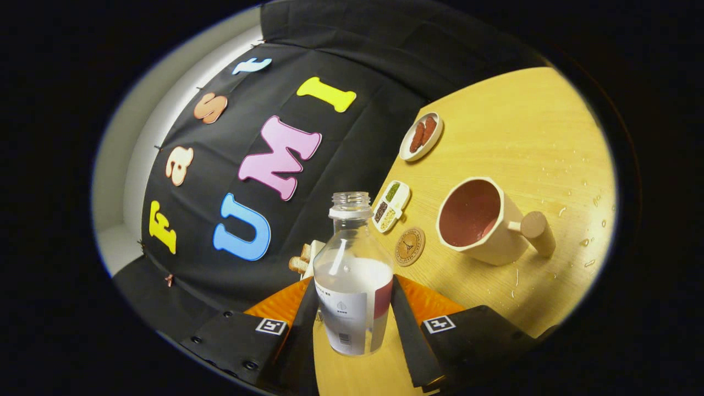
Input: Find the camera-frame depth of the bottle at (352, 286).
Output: 103 millimeters.
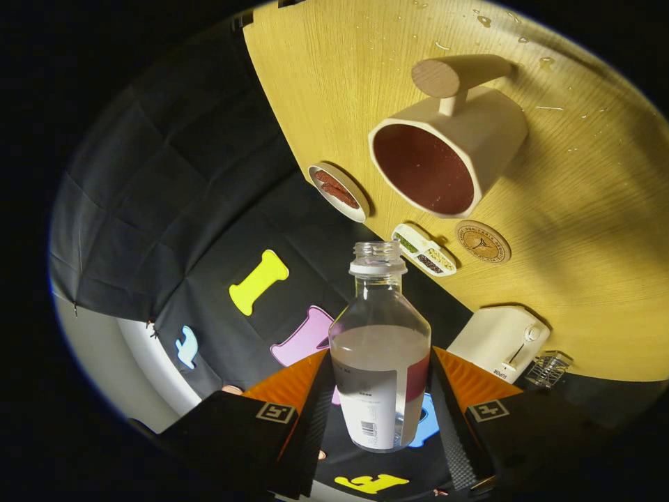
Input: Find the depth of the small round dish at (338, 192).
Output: 558 millimeters.
